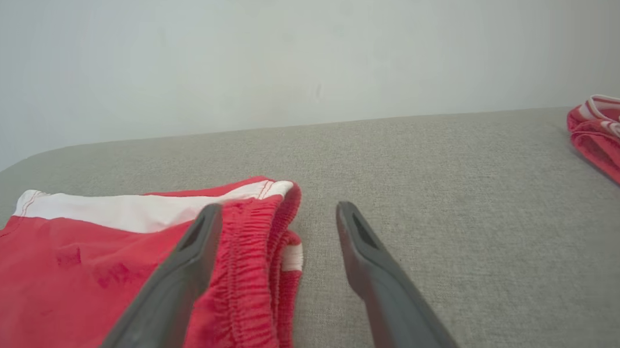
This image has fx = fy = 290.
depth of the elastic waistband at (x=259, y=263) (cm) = 12
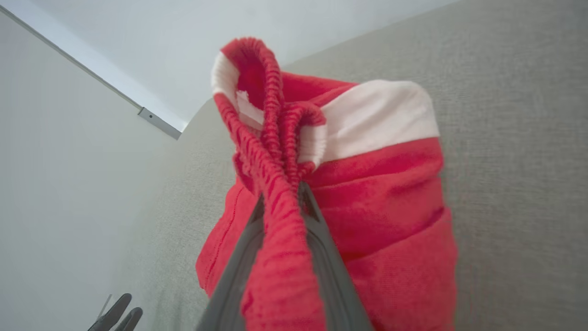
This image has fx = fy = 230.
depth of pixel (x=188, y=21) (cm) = 56
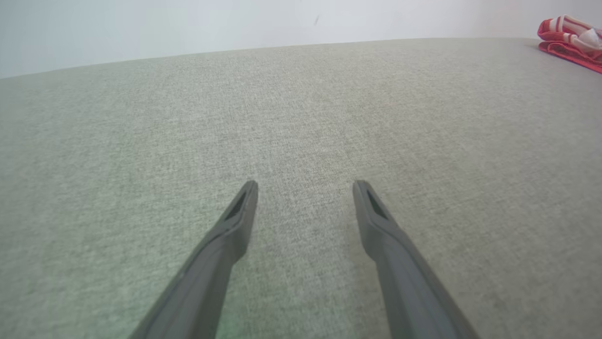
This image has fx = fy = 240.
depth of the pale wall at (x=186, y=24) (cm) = 43
